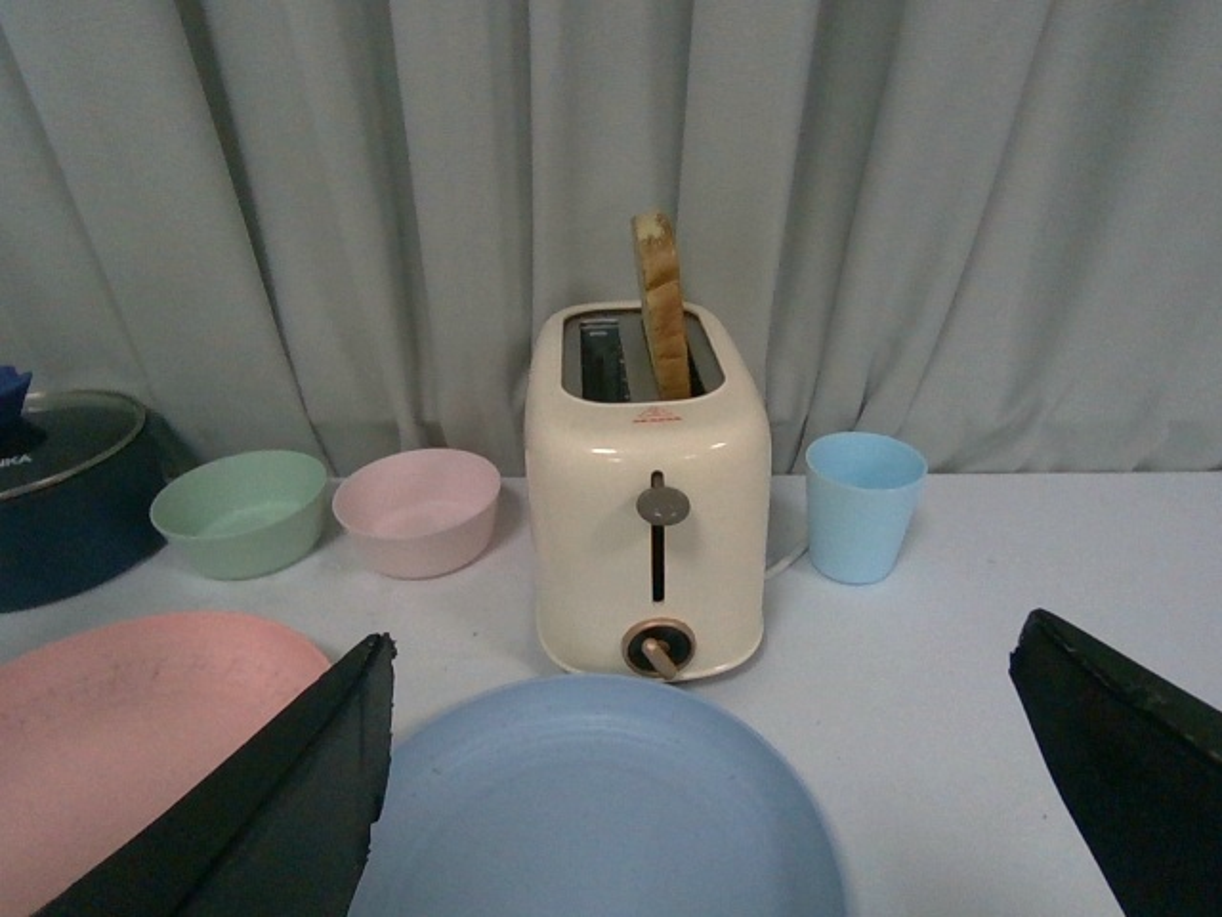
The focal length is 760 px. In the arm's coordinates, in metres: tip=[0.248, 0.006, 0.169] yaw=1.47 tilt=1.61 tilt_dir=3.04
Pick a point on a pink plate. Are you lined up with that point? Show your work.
Pink plate: pixel (121, 715)
Going straight down, the gripper lands: below the image
Gap right in the image ≈ -0.284 m
Gap up in the image ≈ 0.225 m
Image right, in the arm's axes = (cos(yaw), sin(yaw)) = (cos(1.47), sin(1.47)) = (0.101, 0.995)
Image up, in the arm's axes = (-sin(yaw), cos(yaw)) = (-0.995, 0.101)
Move = gap right × image right + gap up × image up = -0.284 × (0.101, 0.995) + 0.225 × (-0.995, 0.101) = (-0.253, -0.260) m
Goal = tip + move = (0.248, 0.006) + (-0.253, -0.260) = (-0.005, -0.254) m
Distance to move = √((-0.253)² + (-0.260)²) = 0.363 m
Lined up (within 0.02 m)? 0.363 ≥ 0.02, so no
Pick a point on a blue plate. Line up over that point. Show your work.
Blue plate: pixel (566, 793)
Going straight down, the gripper lands: below the image
Gap right in the image ≈ -0.037 m
Gap up in the image ≈ 0.175 m
Image right, in the arm's axes = (cos(yaw), sin(yaw)) = (cos(1.47), sin(1.47)) = (0.101, 0.995)
Image up, in the arm's axes = (-sin(yaw), cos(yaw)) = (-0.995, 0.101)
Move = gap right × image right + gap up × image up = -0.037 × (0.101, 0.995) + 0.175 × (-0.995, 0.101) = (-0.178, -0.019) m
Goal = tip + move = (0.248, 0.006) + (-0.178, -0.019) = (0.070, -0.013) m
Distance to move = √((-0.178)² + (-0.019)²) = 0.179 m
Lined up before moving (within 0.02 m)? 0.179 ≥ 0.02, so no
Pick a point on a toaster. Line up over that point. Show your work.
Toaster: pixel (646, 488)
Going straight down, the gripper lands: below the image
Gap right in the image ≈ 0.005 m
Gap up in the image ≈ 0.237 m
Image right, in the arm's axes = (cos(yaw), sin(yaw)) = (cos(1.47), sin(1.47)) = (0.101, 0.995)
Image up, in the arm's axes = (-sin(yaw), cos(yaw)) = (-0.995, 0.101)
Move = gap right × image right + gap up × image up = 0.005 × (0.101, 0.995) + 0.237 × (-0.995, 0.101) = (-0.235, 0.029) m
Goal = tip + move = (0.248, 0.006) + (-0.235, 0.029) = (0.013, 0.035) m
Distance to move = √((-0.235)² + 0.029²) = 0.237 m
Lined up before moving (within 0.02 m)? 0.237 ≥ 0.02, so no
